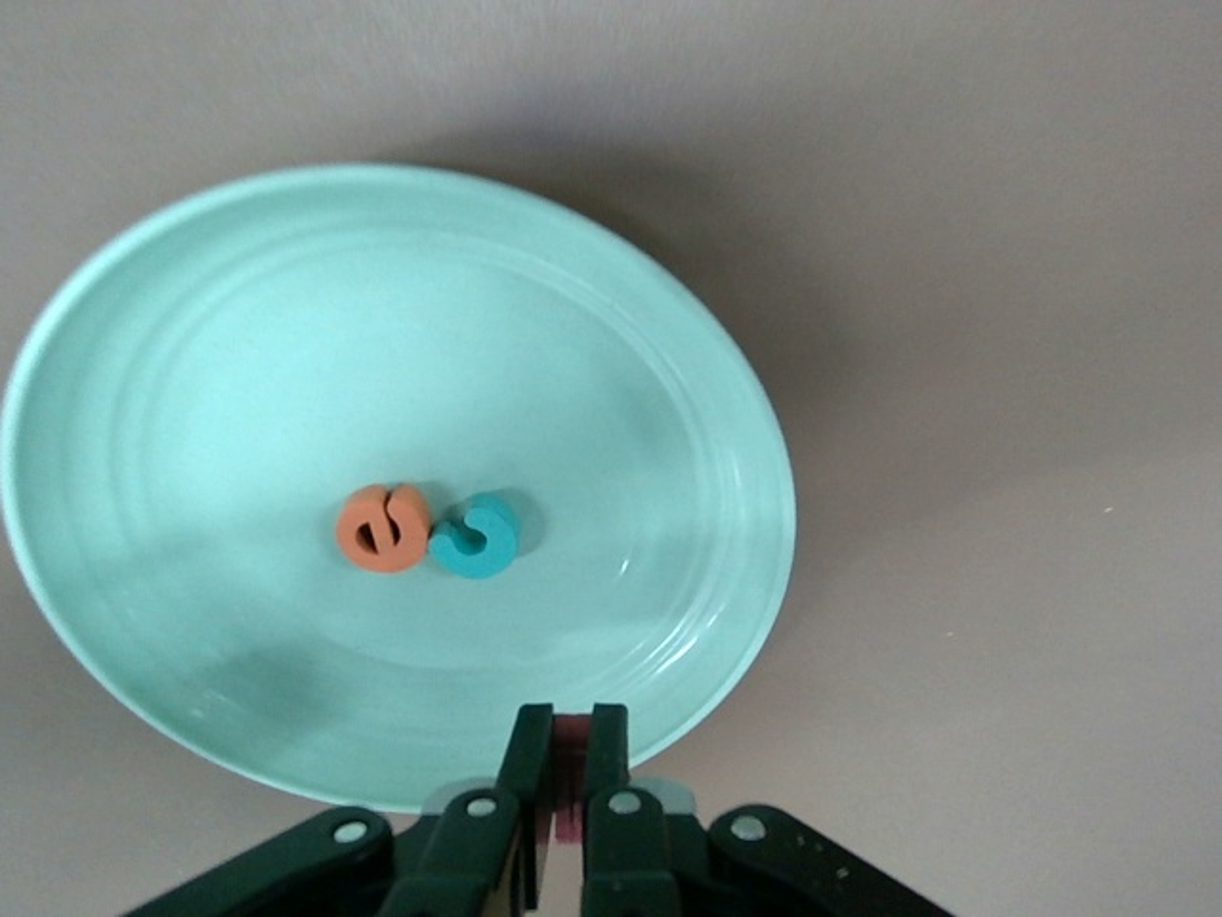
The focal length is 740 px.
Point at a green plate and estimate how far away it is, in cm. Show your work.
Location: (230, 306)
Edge pixels: (19, 564), (766, 399)
Size in the image = sqrt((766 - 19)^2 + (564 - 399)^2) = 765 px
Actual size: about 19.0 cm
Distance from the camera = focal length * actual size / size in the image = 740 * 19.0 / 765 = 18.4 cm
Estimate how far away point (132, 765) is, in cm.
25.6
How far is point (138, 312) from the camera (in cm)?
16.9
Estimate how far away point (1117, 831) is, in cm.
31.5
